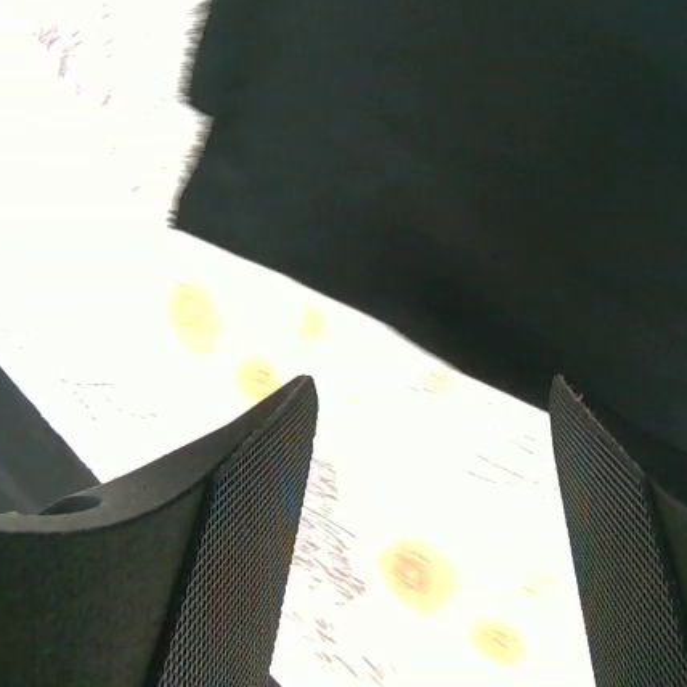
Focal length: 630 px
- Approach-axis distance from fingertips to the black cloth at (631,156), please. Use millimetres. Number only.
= 83
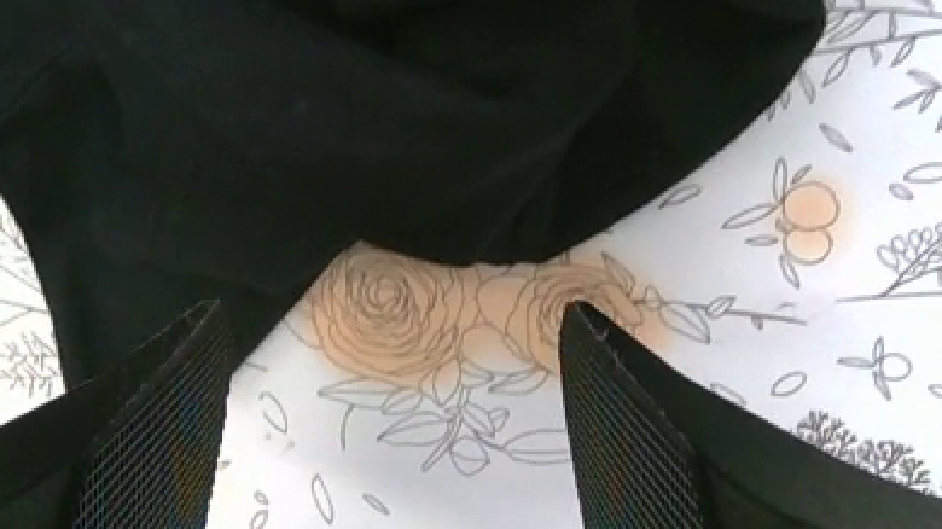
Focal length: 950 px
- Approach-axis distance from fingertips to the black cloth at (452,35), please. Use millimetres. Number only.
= 34
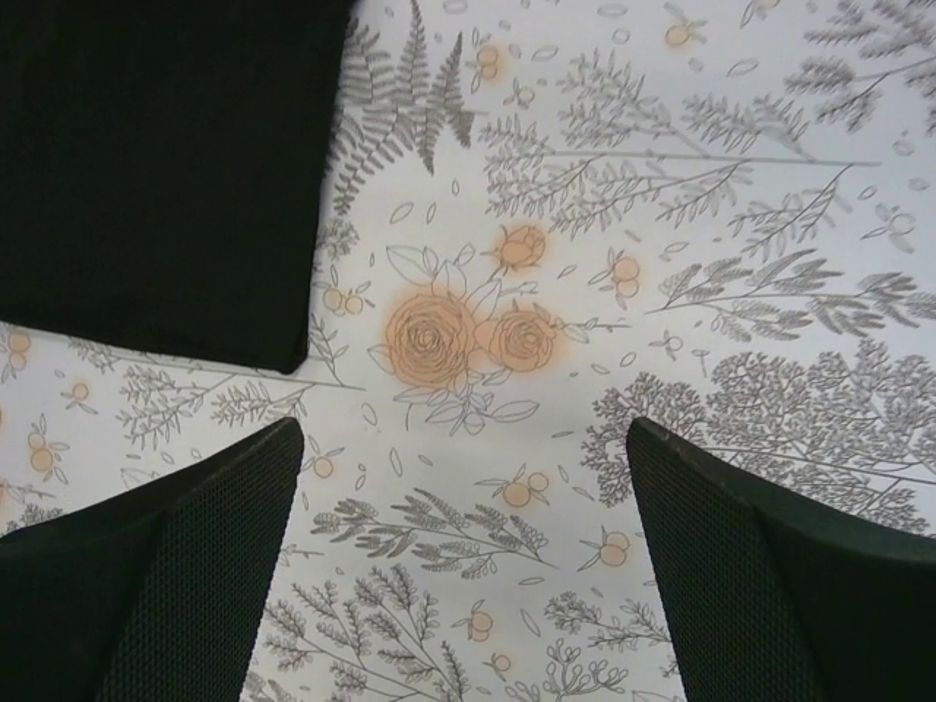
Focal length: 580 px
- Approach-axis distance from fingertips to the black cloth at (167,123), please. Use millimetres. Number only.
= 169
